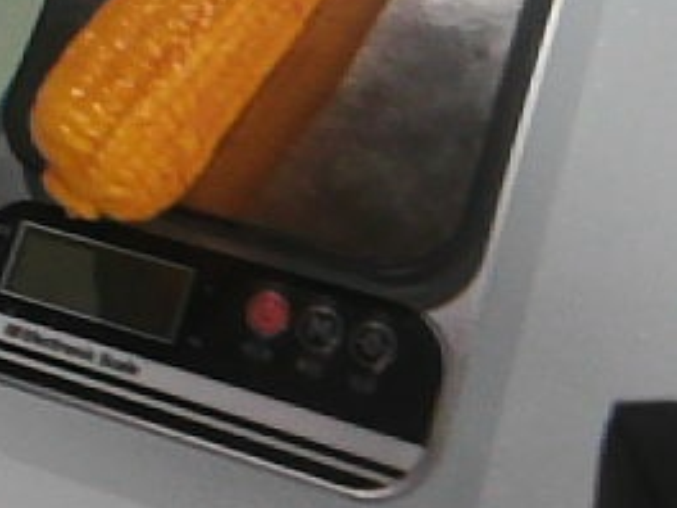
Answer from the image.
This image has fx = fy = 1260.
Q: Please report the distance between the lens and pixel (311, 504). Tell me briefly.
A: The distance from the camera to pixel (311, 504) is 13.7 in.
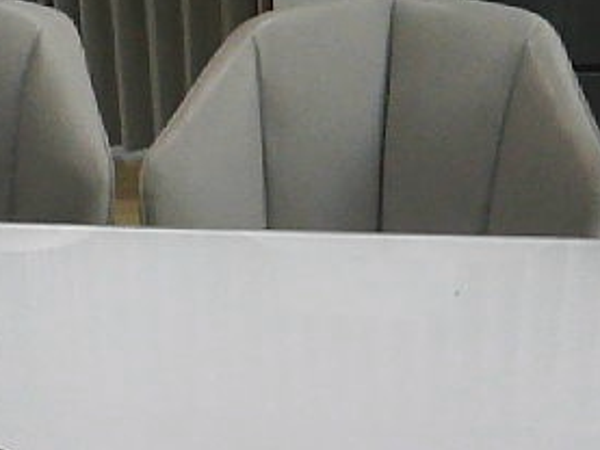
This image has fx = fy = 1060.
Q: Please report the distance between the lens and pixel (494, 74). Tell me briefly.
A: The distance from the camera to pixel (494, 74) is 44.1 in.
